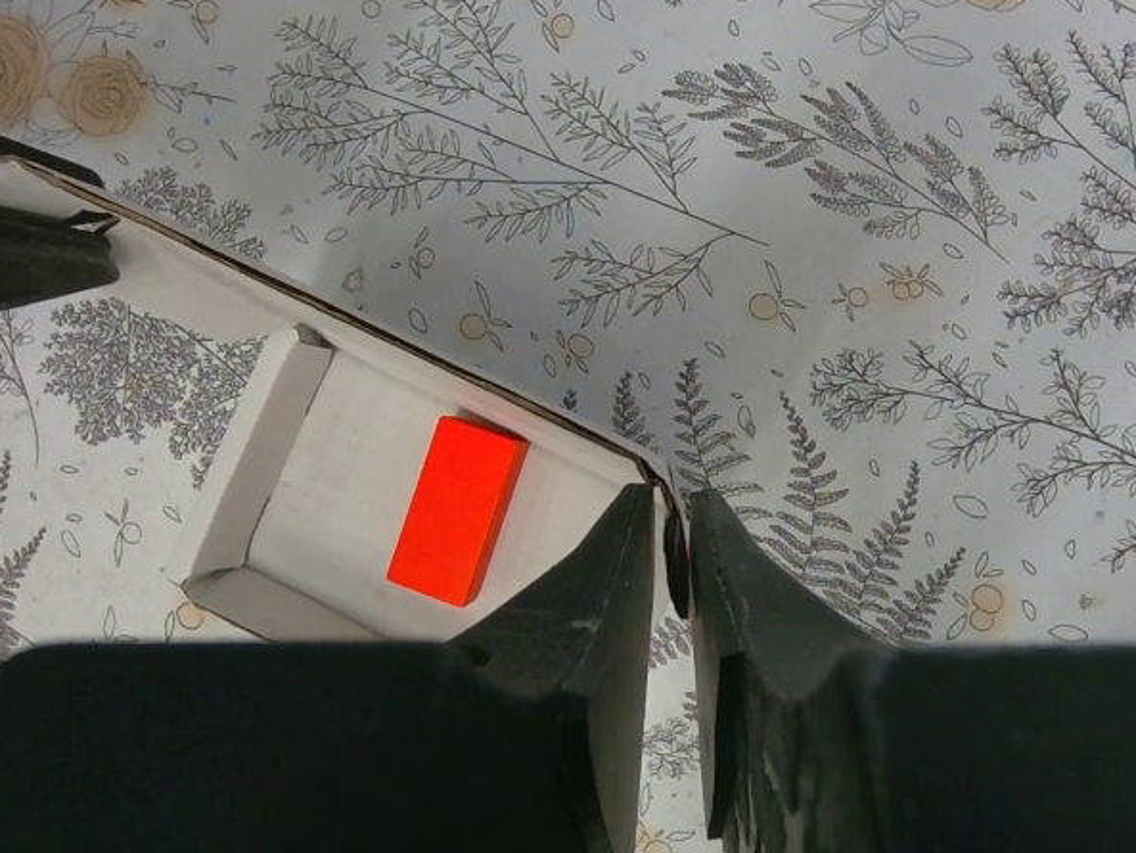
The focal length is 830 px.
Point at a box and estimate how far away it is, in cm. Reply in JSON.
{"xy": [292, 526], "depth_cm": 25.6}
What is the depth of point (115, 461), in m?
0.262
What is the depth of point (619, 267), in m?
0.251
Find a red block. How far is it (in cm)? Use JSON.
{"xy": [477, 455], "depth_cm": 23.6}
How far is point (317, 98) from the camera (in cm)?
26.1
